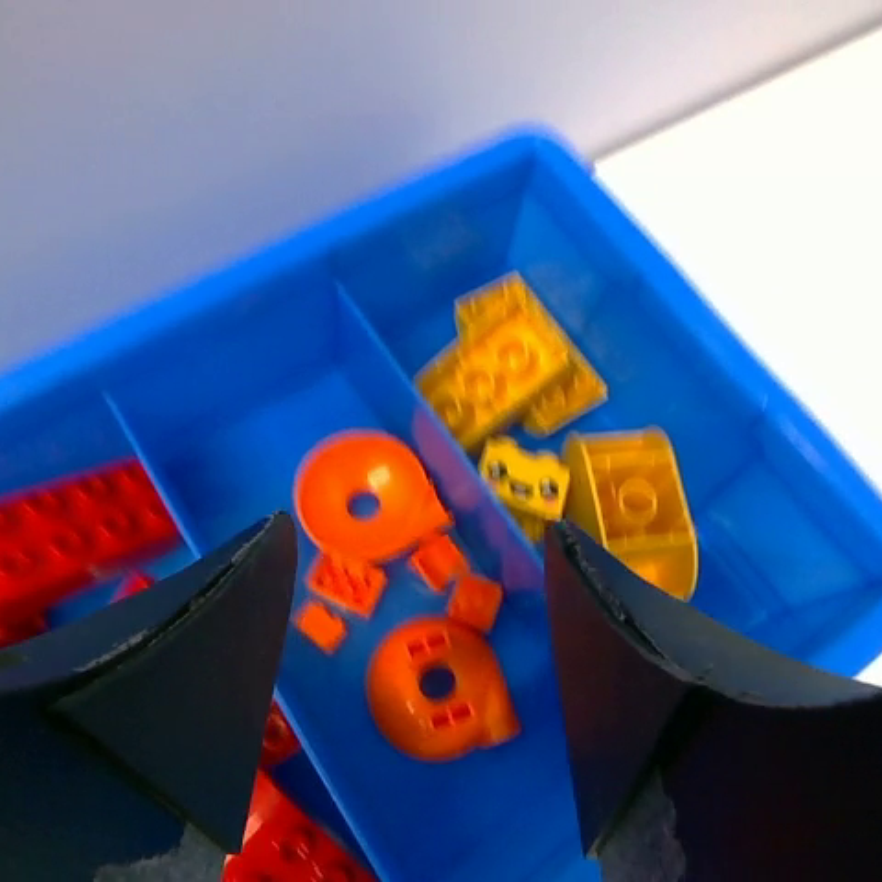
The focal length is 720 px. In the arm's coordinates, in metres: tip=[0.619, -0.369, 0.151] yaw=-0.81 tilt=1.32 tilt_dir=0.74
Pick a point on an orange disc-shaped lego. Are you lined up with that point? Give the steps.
Orange disc-shaped lego: pixel (364, 495)
Where the gripper would land if lowered straight down: (403, 631)
Offset right in the image ≈ -0.015 m
Offset up in the image ≈ 0.051 m
Image right, in the arm's axes = (cos(yaw), sin(yaw)) = (cos(-0.81), sin(-0.81)) = (0.689, -0.724)
Image up, in the arm's axes = (-sin(yaw), cos(yaw)) = (0.724, 0.689)
Move = offset right · image right + offset up · image up = -0.015 · (0.689, -0.724) + 0.051 · (0.724, 0.689) = (0.027, 0.046) m
Target = tip + move = (0.619, -0.369) + (0.027, 0.046) = (0.646, -0.323) m
Length of the move = √(0.027² + 0.046²) = 0.053 m
Lined up (within 0.02 m)? 0.053 ≥ 0.02, so no
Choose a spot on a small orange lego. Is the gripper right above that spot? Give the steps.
Small orange lego: pixel (438, 559)
Where the gripper would land if lowered straight down: (403, 631)
Offset right in the image ≈ 0.012 m
Offset up in the image ≈ 0.027 m
Image right, in the arm's axes = (cos(yaw), sin(yaw)) = (cos(-0.81), sin(-0.81)) = (0.689, -0.724)
Image up, in the arm's axes = (-sin(yaw), cos(yaw)) = (0.724, 0.689)
Move = offset right · image right + offset up · image up = 0.012 · (0.689, -0.724) + 0.027 · (0.724, 0.689) = (0.028, 0.010) m
Target = tip + move = (0.619, -0.369) + (0.028, 0.010) = (0.647, -0.359) m
Length of the move = √(0.028² + 0.010²) = 0.030 m
Lined up (within 0.02 m)? 0.030 ≥ 0.02, so no
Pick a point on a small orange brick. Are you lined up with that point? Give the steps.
Small orange brick: pixel (474, 601)
Where the gripper would land if lowered straight down: (403, 631)
Offset right in the image ≈ 0.026 m
Offset up in the image ≈ 0.011 m
Image right, in the arm's axes = (cos(yaw), sin(yaw)) = (cos(-0.81), sin(-0.81)) = (0.689, -0.724)
Image up, in the arm's axes = (-sin(yaw), cos(yaw)) = (0.724, 0.689)
Move = offset right · image right + offset up · image up = 0.026 · (0.689, -0.724) + 0.011 · (0.724, 0.689) = (0.026, -0.011) m
Target = tip + move = (0.619, -0.369) + (0.026, -0.011) = (0.645, -0.380) m
Length of the move = √(0.026² + (-0.011)²) = 0.028 m
Lined up (within 0.02 m)? 0.028 ≥ 0.02, so no
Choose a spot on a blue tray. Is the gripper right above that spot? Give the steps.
Blue tray: pixel (298, 344)
Where the gripper would land if lowered straight down: (403, 631)
Offset right in the image ≈ -0.041 m
Offset up in the image ≈ 0.097 m
Image right, in the arm's axes = (cos(yaw), sin(yaw)) = (cos(-0.81), sin(-0.81)) = (0.689, -0.724)
Image up, in the arm's axes = (-sin(yaw), cos(yaw)) = (0.724, 0.689)
Move = offset right · image right + offset up · image up = -0.041 · (0.689, -0.724) + 0.097 · (0.724, 0.689) = (0.042, 0.097) m
Target = tip + move = (0.619, -0.369) + (0.042, 0.097) = (0.661, -0.272) m
Length of the move = √(0.042² + 0.097²) = 0.106 m
Lined up (within 0.02 m)? 0.106 ≥ 0.02, so no
